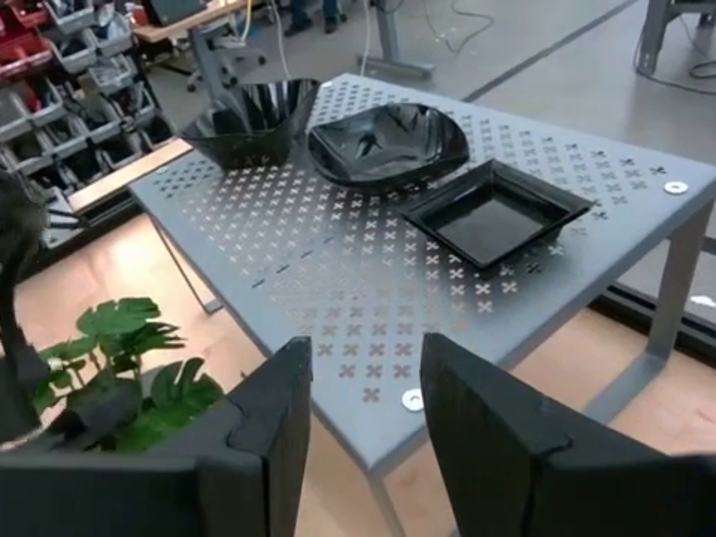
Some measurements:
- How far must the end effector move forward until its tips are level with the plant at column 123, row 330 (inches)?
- 6.5 inches
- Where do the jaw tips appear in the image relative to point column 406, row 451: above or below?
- above
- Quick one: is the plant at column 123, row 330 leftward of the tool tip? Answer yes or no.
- yes
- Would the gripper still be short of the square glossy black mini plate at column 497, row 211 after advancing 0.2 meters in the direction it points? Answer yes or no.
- no
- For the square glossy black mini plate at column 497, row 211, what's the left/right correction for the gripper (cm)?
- right: 7.9 centimeters
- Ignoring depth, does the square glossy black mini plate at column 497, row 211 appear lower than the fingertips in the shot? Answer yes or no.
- no
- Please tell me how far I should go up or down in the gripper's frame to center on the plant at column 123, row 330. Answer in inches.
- down: 3.2 inches
